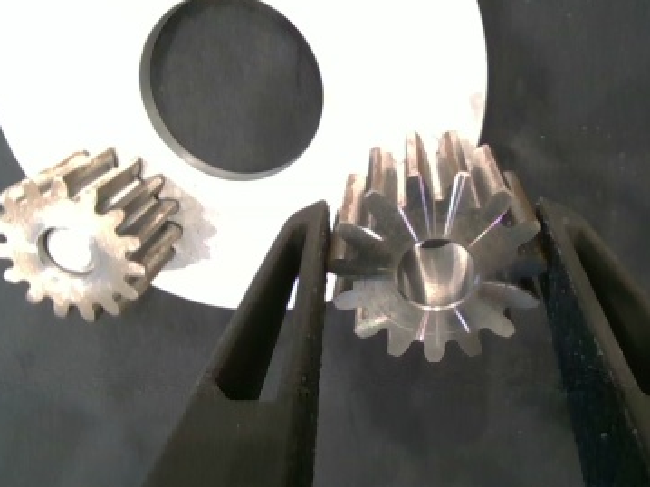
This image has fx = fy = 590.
Looking at this photo, what's the depth of the smaller gear at column 433, row 283? A rough figure will do.
0.11 meters
Looking at this photo, what's the depth of the spot at pixel column 104, row 350? A rough figure will do.
0.22 meters
Looking at this photo, what's the depth of the spot at pixel column 411, row 404? A rough figure will do.
0.21 meters
Looking at this photo, what's the depth of the spot at pixel column 587, row 257? A rough figure will do.
0.10 meters
Looking at this photo, what's the depth of the spot at pixel column 254, row 111? A rough figure will do.
0.17 meters
